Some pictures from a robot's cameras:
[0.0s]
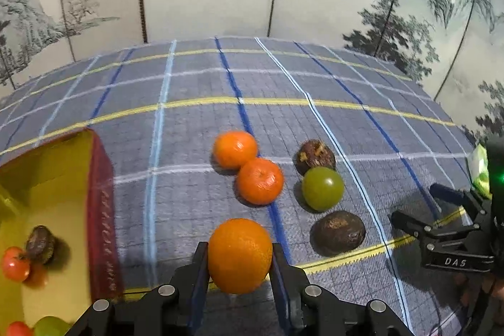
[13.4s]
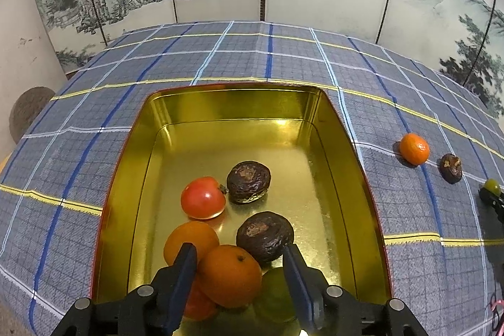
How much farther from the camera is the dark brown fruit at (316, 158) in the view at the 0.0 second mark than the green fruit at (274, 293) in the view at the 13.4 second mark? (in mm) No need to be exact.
67 millimeters

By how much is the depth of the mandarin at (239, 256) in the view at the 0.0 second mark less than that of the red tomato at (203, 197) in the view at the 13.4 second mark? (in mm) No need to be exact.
60 millimeters

